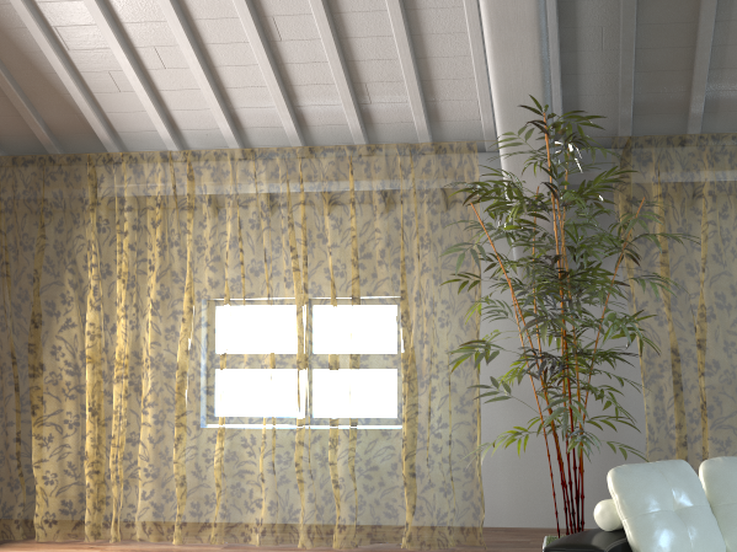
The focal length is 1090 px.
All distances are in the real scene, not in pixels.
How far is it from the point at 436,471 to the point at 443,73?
312 inches

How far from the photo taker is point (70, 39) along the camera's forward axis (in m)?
6.64

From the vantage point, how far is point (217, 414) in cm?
1569

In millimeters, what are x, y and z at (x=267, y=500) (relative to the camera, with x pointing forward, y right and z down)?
(14670, -1332, 2992)

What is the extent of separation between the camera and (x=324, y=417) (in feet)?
48.5

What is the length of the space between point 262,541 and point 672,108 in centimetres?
953

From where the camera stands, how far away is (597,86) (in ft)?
21.4

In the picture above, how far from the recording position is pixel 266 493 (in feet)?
47.9

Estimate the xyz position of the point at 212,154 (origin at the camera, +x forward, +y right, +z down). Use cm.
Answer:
(1583, -223, -175)

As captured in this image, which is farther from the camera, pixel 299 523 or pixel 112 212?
pixel 112 212

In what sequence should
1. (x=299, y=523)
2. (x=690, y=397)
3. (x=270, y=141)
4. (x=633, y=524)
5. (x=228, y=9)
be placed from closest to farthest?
(x=633, y=524) → (x=228, y=9) → (x=270, y=141) → (x=690, y=397) → (x=299, y=523)

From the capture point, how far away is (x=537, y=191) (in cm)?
600

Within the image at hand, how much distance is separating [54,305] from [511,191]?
41.0 feet

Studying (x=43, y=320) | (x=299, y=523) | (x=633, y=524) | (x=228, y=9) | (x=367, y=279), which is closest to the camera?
(x=633, y=524)

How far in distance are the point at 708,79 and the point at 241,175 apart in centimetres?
992

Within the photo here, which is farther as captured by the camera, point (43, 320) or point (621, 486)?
point (43, 320)

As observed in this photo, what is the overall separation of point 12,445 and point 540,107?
538 inches

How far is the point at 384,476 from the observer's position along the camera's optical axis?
14200 mm

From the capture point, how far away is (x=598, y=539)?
14.0 ft

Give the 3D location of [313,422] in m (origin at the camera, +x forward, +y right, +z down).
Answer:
(14.80, -0.74, 1.97)

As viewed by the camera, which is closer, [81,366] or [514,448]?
[514,448]

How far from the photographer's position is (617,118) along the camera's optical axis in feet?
22.2

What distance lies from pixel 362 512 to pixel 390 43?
29.4 ft
